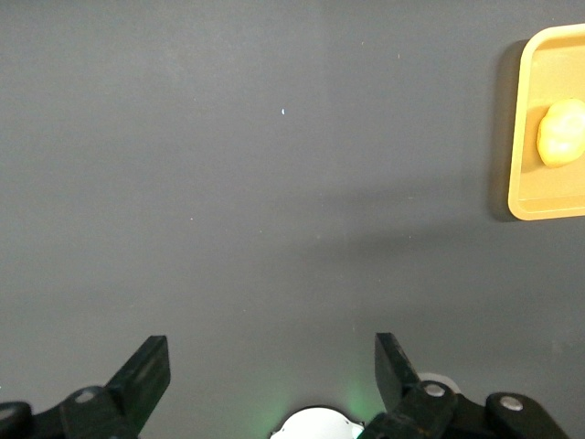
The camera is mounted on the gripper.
**Question:** Which is nearer to the camera, would you say: the surface at x=132, y=225 or the spot near x=561, y=134?
**Answer:** spot near x=561, y=134

**Question:** Would you say the tray near x=536, y=198 lies more than 120 centimeters from where the camera is? (Y/N)
**Answer:** N.

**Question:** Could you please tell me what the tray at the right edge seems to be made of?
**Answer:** Most likely plastic

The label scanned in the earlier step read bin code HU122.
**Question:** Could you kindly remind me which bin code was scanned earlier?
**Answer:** The bin code scanned earlier was HU122.

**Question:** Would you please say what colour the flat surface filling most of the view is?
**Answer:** The surface is grey.

**Question:** Compared to the surface at x=128, y=365, how much farther from the lens is the surface at x=298, y=234? Measure in centimetres. No need to be exact. Just the number.
**Answer:** 45

**Question:** Give the 3D distance separating the tray near x=536, y=198 and the spot near x=561, y=134. Measure in centimetres. No need to be exact. Just the number.
**Answer:** 11

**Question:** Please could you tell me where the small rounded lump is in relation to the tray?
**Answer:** In the tray

